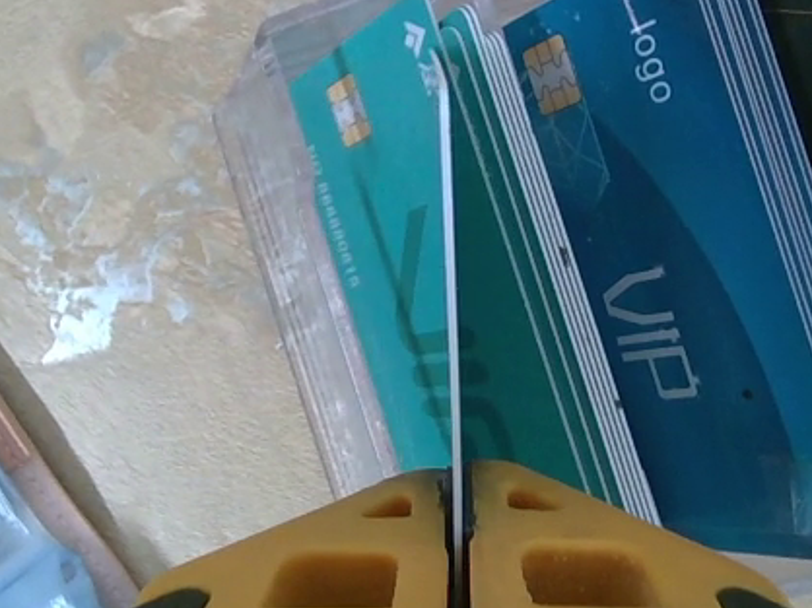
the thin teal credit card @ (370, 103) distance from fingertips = 5.9 centimeters
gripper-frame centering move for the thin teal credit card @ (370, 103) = 1.5 centimeters to the left / 3.6 centimeters up
